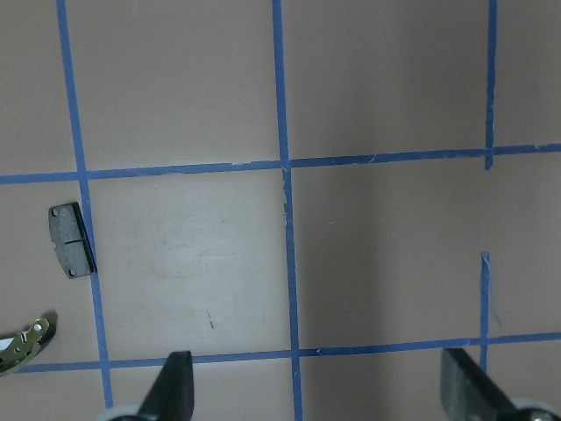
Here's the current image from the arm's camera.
**Question:** How much distance lies between the surface at (195,181) and the surface at (214,269), point to point?
**Answer:** They're about 10.9 cm apart.

**Question:** How much distance separates the camera from the surface at (64,86)?
**Answer:** 46.2 cm, roughly.

**Question:** Which one is deeper in the image, the surface at (253,153) or the surface at (191,388)?
**Answer:** That would be the surface at (253,153).

**Question:** distance from camera to the surface at (195,181)?
**Answer:** Estimated at 48.1 cm.

**Question:** What is the true 3D distance from the surface at (64,86) to the surface at (253,153)?
**Answer:** Close to 22.7 cm.

**Question:** is the camera less than 21 cm away from the surface at (137,31)
**Answer:** no

**Question:** Depth reading at the surface at (4,174)?
**Answer:** 47.5 cm, roughly.

